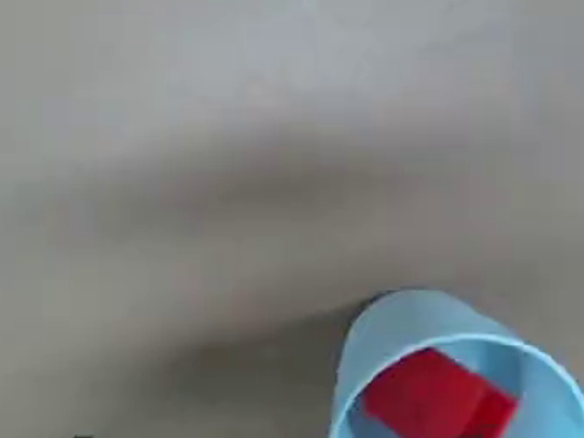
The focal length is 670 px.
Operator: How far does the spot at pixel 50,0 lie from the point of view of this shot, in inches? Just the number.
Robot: 9.4
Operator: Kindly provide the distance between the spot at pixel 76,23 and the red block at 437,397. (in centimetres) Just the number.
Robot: 17.9
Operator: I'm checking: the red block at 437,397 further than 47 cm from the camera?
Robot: nope
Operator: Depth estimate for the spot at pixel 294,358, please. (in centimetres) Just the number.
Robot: 26.2
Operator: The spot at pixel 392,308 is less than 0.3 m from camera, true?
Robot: yep
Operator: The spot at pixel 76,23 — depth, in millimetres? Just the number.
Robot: 241
